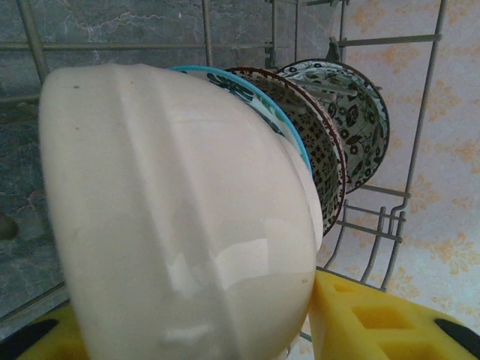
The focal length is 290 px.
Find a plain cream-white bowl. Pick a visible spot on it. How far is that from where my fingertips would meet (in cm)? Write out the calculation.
Where the fingertips would meet: at (244, 287), depth ≈ 9.3 cm
Plain cream-white bowl: at (181, 215), depth ≈ 5.9 cm
Ahead = object depth - fingertip depth = 5.9 - 9.3 = -3.4 cm
Right of the fingertips ≈ -1.3 cm
Down from the fingertips ≈ -2.7 cm
Distance = √(ahead² + right² + down²) = √((-3.4)² + (-1.3)² + (-2.7)²) = 4.5 cm
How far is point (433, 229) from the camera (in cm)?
42.3
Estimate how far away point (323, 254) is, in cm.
51.0
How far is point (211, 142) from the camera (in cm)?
6.8
